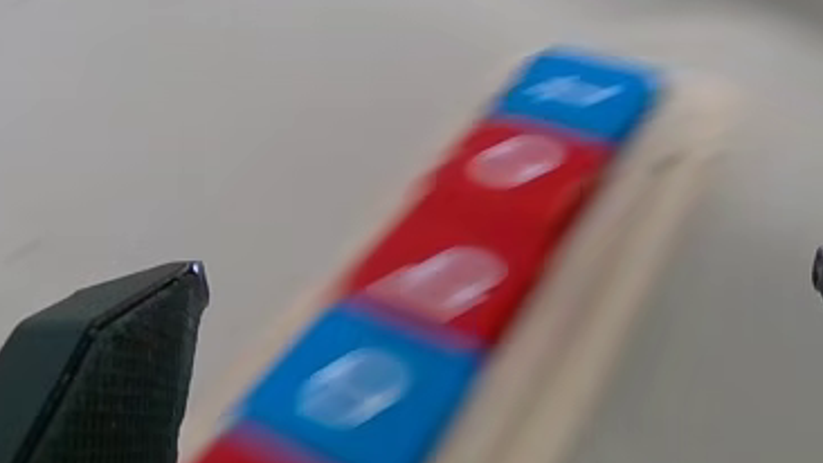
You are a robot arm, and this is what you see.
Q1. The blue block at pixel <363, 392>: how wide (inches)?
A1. 1.2in

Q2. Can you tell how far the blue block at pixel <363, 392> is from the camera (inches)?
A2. 5.9in

